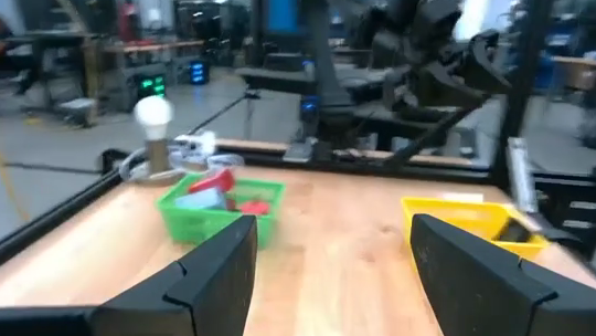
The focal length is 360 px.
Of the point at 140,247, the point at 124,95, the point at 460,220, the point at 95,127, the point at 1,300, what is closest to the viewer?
the point at 1,300

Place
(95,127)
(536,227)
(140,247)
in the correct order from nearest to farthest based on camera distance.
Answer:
(140,247), (536,227), (95,127)

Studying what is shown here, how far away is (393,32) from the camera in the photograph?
518 millimetres

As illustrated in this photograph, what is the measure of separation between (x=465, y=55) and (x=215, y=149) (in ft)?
1.74

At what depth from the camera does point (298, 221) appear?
553mm

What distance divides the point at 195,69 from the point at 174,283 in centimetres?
556.2

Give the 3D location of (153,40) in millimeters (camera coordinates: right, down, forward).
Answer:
(-1956, -1734, 4822)

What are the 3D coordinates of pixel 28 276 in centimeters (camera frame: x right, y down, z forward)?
(-30.2, 12.2, 39.9)

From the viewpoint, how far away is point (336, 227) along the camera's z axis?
541 mm

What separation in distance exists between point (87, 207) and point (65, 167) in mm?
2631

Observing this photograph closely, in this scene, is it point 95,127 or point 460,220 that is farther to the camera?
point 95,127

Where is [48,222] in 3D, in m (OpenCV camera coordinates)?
(-0.339, 0.074, 0.483)

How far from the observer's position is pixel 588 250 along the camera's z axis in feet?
2.43

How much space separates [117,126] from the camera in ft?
12.65

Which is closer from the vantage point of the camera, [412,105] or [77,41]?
[412,105]

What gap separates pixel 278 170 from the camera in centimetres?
74.3

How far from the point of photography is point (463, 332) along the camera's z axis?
79mm

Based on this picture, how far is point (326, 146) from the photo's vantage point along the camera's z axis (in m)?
0.77

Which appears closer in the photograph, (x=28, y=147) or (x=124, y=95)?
(x=28, y=147)

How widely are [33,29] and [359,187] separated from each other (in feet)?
14.38

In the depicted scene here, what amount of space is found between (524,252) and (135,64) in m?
5.00

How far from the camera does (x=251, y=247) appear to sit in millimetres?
95
